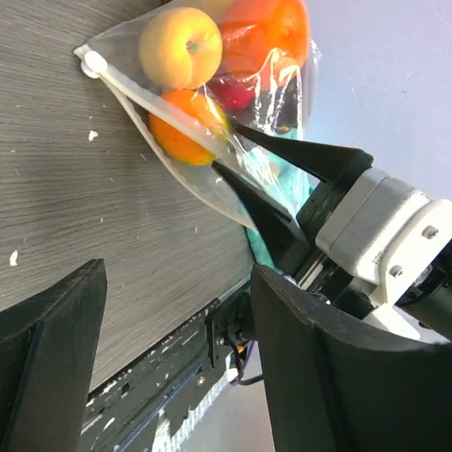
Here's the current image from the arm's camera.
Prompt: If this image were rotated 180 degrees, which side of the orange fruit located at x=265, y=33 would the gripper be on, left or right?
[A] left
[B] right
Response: [B] right

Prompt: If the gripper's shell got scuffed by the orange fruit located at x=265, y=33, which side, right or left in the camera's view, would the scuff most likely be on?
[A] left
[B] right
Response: [B] right

